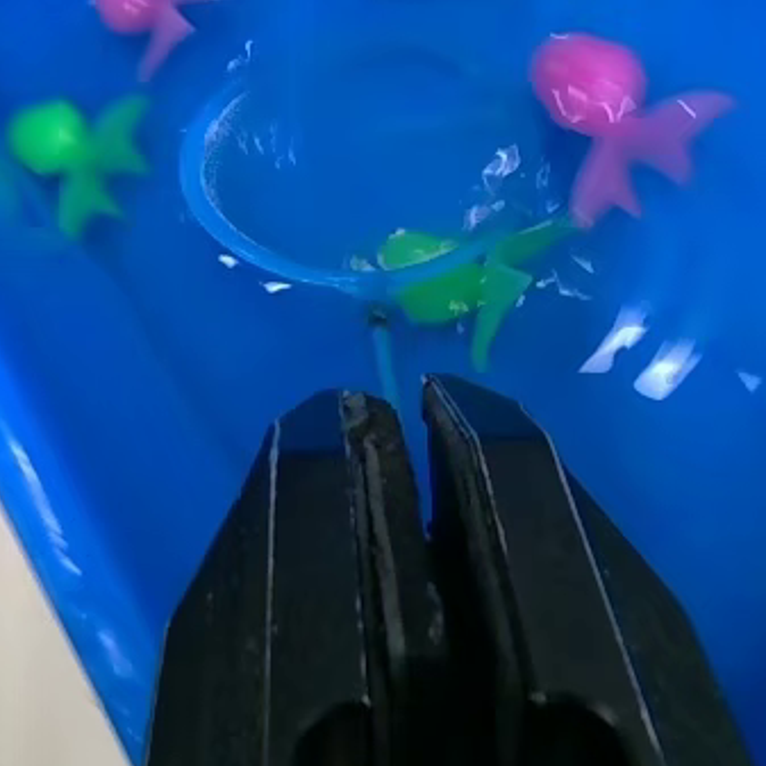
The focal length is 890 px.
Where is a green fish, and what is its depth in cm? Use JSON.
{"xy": [55, 142], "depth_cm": 18.1}
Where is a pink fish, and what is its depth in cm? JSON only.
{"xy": [589, 85], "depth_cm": 15.0}
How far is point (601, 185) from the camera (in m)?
0.151
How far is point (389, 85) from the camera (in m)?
0.172
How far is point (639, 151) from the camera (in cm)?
15.1
